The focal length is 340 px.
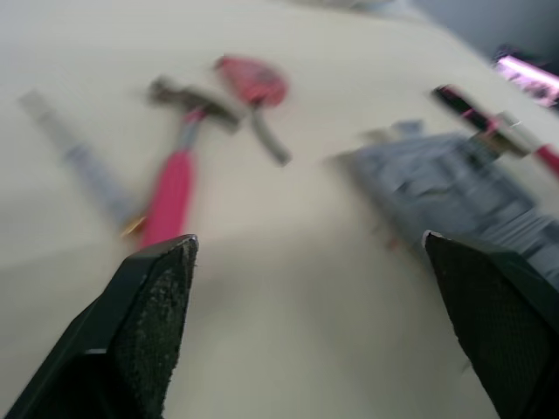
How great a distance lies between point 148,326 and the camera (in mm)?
65

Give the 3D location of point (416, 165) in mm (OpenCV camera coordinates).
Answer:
(126, -42, 323)

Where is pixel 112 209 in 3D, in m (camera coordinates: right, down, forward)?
(-0.091, 0.000, 0.183)

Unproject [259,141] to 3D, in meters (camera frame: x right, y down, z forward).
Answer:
(-0.018, -0.054, 0.273)

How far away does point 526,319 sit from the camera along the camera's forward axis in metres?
0.063

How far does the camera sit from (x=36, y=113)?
0.211 metres

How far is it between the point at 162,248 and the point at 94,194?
128 mm

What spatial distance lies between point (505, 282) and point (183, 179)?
17.2 cm

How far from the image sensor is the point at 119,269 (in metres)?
0.071

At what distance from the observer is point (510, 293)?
0.067m

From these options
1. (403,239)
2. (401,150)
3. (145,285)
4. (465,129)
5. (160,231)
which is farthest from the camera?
(465,129)

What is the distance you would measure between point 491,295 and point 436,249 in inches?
1.10

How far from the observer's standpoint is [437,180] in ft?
1.048

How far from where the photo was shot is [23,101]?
0.213 meters

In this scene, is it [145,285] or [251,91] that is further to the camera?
[251,91]

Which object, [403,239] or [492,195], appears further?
[492,195]

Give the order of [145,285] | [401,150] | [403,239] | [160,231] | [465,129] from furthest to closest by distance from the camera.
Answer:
[465,129] → [401,150] → [403,239] → [160,231] → [145,285]

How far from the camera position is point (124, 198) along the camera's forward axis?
0.189 m

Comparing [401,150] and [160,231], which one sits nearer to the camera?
[160,231]

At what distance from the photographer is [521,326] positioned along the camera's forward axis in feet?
0.209

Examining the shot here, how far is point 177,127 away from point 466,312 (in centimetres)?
21.9

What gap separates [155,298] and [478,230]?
0.945 feet

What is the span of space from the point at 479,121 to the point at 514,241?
244 mm
